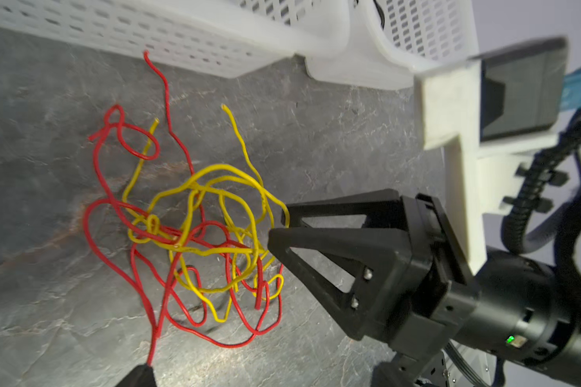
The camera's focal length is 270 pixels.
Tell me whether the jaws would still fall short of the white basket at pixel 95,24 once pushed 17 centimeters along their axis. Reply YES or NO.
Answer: NO
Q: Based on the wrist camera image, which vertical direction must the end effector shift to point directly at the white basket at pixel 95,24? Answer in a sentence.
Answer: In the camera picture, the jaws need to travel toward the white basket at pixel 95,24 by going up.
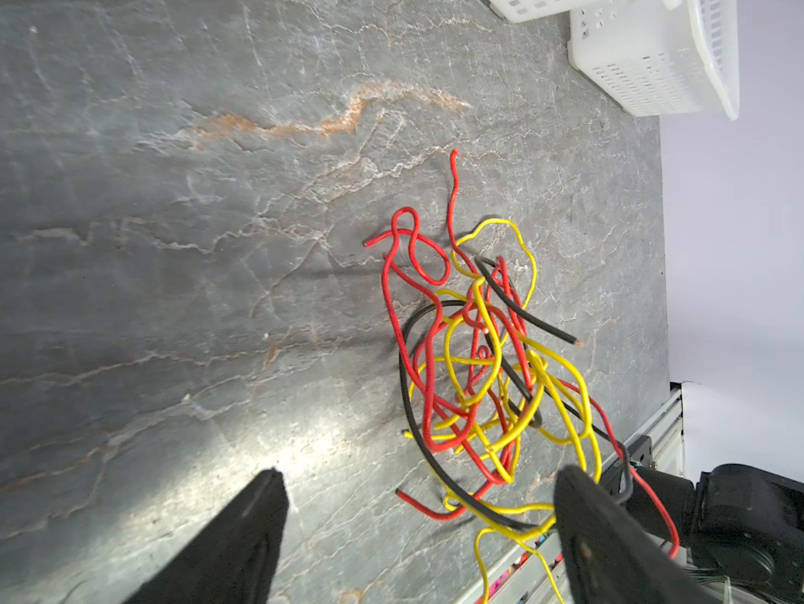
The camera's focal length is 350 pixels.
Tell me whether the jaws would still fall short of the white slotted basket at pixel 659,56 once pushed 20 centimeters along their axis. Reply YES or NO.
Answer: YES
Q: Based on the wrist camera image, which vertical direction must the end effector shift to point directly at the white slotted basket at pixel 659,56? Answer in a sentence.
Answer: In the camera picture, the jaws need to travel toward the white slotted basket at pixel 659,56 by going up.
